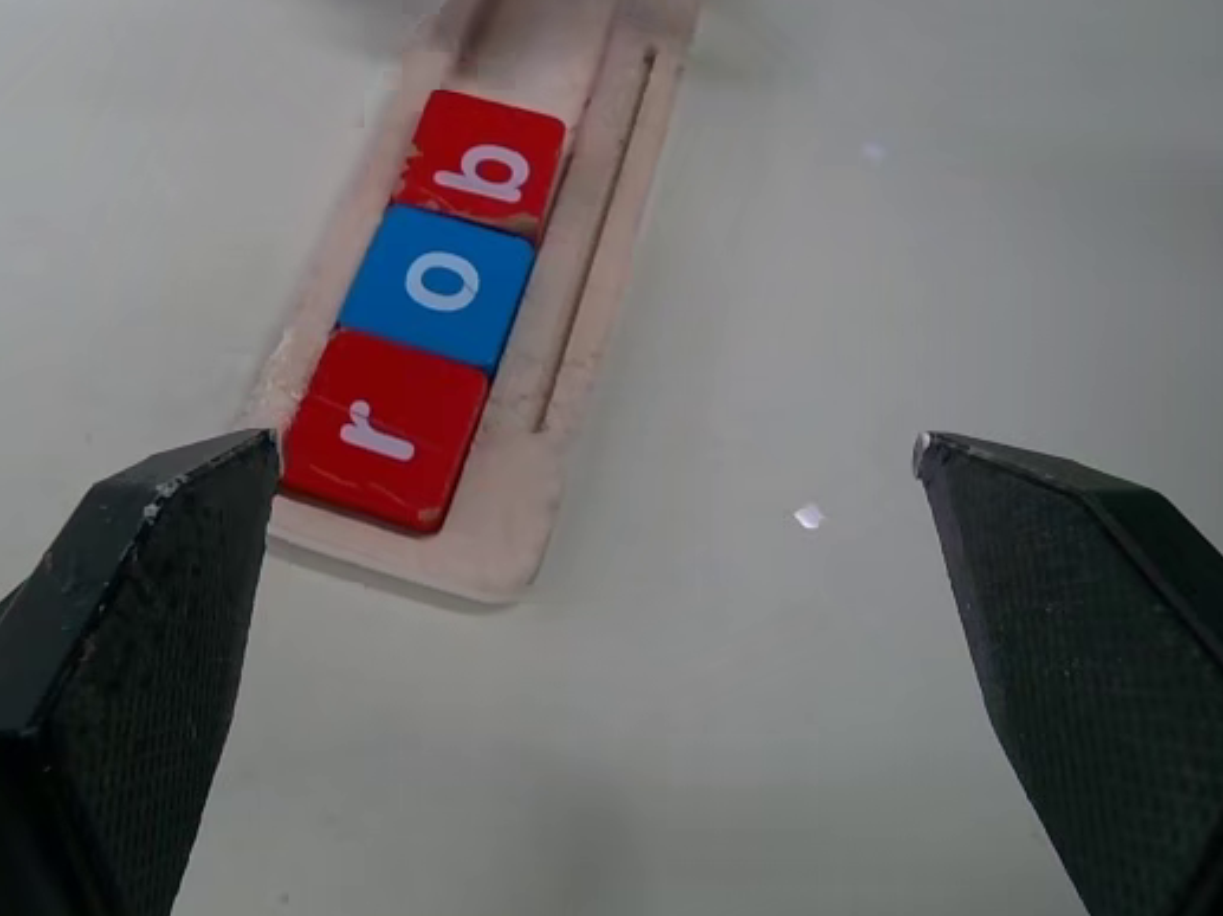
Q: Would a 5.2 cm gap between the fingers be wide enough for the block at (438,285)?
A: yes
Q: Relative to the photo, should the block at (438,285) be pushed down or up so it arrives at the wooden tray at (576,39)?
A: up
